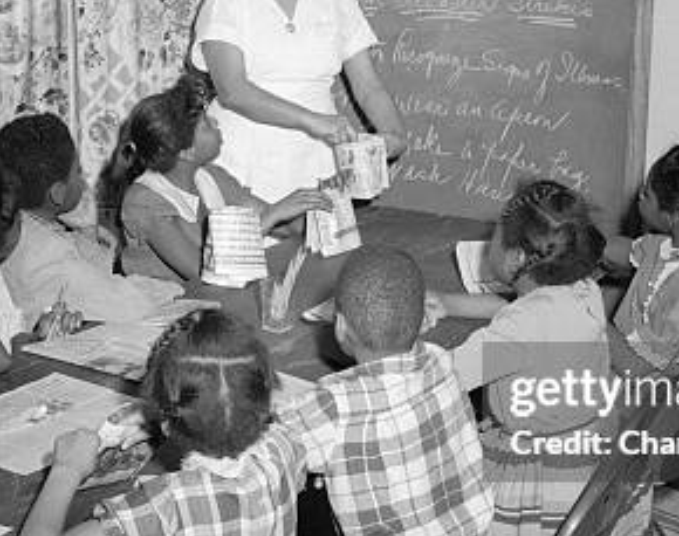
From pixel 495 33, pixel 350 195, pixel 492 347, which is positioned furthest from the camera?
pixel 495 33

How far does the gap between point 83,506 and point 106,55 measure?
5.88 ft

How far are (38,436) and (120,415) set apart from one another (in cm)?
15

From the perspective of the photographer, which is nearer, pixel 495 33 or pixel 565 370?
pixel 565 370

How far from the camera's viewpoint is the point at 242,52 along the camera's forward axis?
3722mm

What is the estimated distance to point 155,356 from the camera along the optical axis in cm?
213

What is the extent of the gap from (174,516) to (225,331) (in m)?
0.28

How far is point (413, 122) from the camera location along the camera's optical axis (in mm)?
4033

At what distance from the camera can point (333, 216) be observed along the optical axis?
3152mm

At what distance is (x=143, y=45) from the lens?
380 centimetres

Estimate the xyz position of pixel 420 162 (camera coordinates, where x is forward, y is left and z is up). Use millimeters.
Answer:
(4044, -241, 314)

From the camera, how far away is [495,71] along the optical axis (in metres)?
3.95

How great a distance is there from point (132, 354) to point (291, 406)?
668mm

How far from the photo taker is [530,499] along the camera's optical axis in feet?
9.03

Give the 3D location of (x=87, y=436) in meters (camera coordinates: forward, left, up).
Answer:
(2.10, 0.38, -0.26)

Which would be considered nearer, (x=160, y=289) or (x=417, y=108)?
(x=160, y=289)

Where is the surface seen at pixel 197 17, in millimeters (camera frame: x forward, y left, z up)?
(3816, 398, 705)

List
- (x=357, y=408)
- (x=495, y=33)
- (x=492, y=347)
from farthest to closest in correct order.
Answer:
1. (x=495, y=33)
2. (x=492, y=347)
3. (x=357, y=408)

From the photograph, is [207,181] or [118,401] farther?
[207,181]

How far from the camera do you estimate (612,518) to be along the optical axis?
253 cm

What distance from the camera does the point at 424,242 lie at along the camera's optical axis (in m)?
3.66

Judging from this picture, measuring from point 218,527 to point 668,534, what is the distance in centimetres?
203

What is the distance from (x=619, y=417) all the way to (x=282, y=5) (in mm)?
1537
